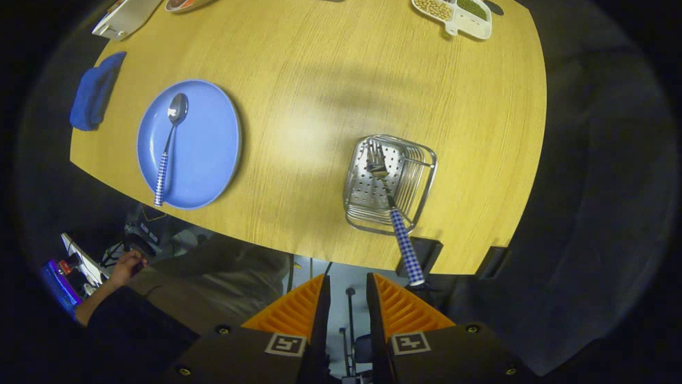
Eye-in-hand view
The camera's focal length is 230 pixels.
Does the spot at (191, 292) or the spot at (486, 275) sit farther from the camera? Answer in JSON. Answer: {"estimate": "spot at (486, 275)"}
Does the spot at (425, 39) or the spot at (535, 141) sit farther from the camera? Answer in JSON. Answer: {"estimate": "spot at (535, 141)"}
What is the direct line distance between the spot at (359, 51) and the spot at (425, 39) (mm)? Answer in JSON. Answer: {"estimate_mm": 110}
Depth to the spot at (230, 169), please. (in mm) Answer in JSON. Answer: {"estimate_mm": 276}
